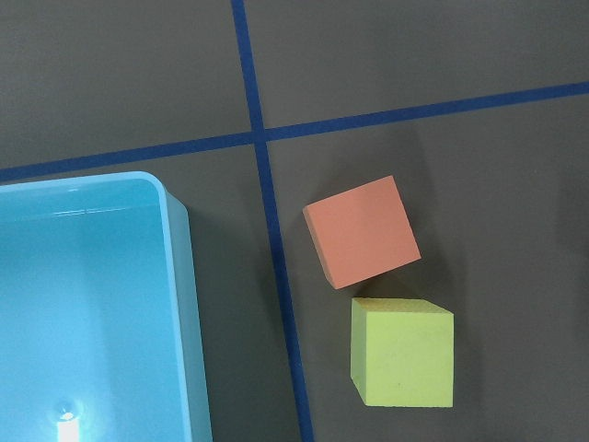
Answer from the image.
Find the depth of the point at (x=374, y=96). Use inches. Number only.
13.8
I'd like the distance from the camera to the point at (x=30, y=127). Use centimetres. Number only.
34.0
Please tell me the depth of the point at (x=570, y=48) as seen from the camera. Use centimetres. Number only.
35.7
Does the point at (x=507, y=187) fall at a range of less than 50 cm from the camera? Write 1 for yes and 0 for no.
1
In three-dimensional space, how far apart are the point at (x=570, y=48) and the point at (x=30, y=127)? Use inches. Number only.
17.6
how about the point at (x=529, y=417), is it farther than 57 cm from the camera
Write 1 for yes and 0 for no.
0
